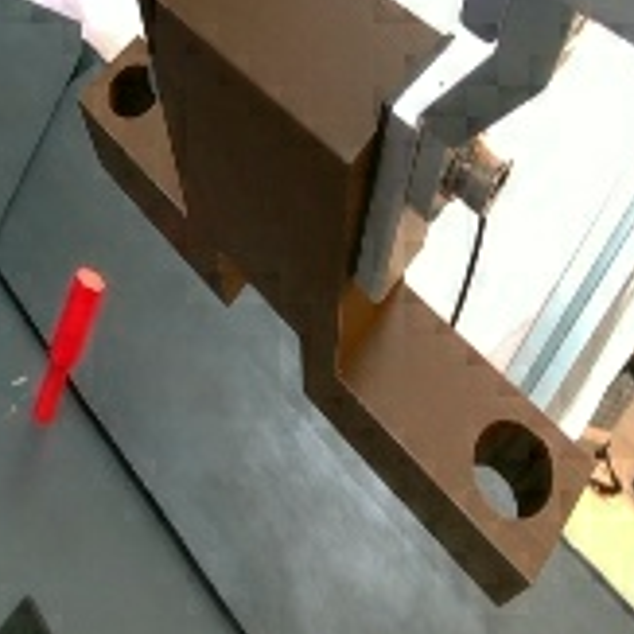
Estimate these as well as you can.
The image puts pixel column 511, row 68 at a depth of 0.093 m.
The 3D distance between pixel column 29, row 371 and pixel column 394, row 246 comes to 0.442 m.
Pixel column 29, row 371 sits 0.483 m from the camera.
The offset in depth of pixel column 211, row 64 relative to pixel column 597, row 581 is -0.333 m.
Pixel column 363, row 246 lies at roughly 0.130 m from the camera.
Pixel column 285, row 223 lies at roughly 0.138 m from the camera.
